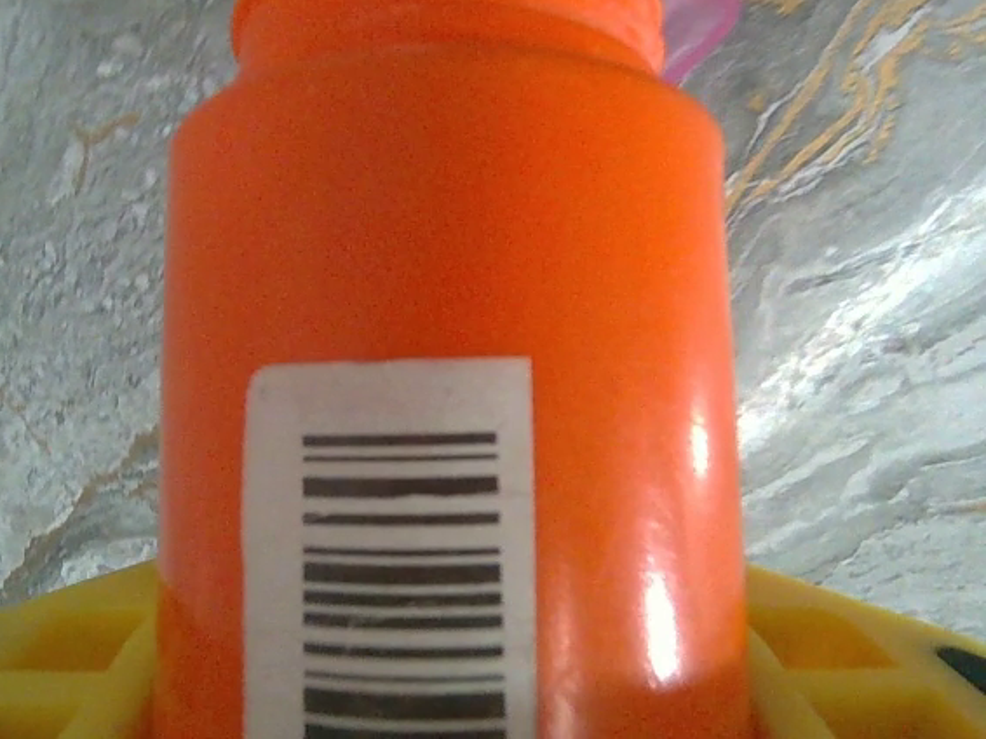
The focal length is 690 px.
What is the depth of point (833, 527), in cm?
13.2
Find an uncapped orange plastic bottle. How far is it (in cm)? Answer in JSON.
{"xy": [446, 251], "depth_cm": 5.4}
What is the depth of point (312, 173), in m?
0.06
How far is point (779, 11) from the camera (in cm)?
10.2
